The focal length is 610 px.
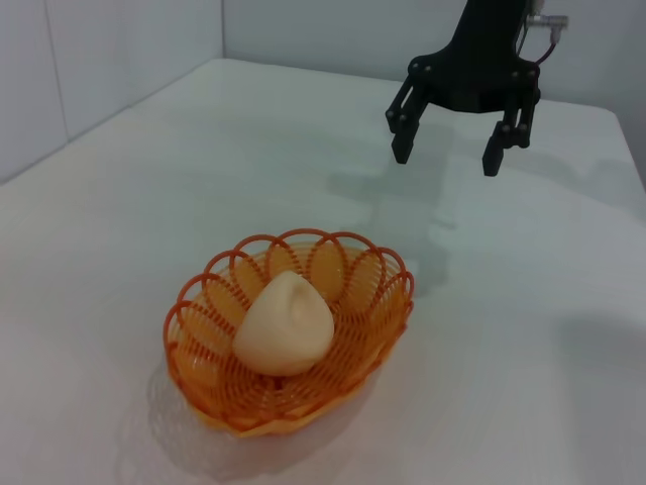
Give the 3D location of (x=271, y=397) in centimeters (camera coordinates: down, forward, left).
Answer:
(8.6, 34.9, 2.6)

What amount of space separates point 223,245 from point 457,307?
19.3 centimetres

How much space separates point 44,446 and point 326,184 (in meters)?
0.363

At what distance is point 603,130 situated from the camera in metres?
0.786

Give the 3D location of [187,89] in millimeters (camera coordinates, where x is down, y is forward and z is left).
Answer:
(-209, 829, 173)

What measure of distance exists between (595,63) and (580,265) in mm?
469

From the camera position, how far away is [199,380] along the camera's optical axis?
0.341 m

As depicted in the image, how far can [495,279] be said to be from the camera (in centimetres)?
48.6

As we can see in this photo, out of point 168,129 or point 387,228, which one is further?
point 168,129

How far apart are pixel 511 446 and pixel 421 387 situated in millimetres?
61

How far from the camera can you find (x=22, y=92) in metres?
0.576

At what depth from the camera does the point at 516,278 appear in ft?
1.607

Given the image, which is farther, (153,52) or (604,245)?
(153,52)

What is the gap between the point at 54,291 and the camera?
17.33 inches

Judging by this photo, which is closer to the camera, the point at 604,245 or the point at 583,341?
the point at 583,341

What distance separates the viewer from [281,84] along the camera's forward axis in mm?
876

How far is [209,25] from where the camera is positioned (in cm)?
90.8

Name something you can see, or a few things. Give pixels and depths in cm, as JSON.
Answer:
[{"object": "basket", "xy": [288, 332], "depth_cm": 34.1}]
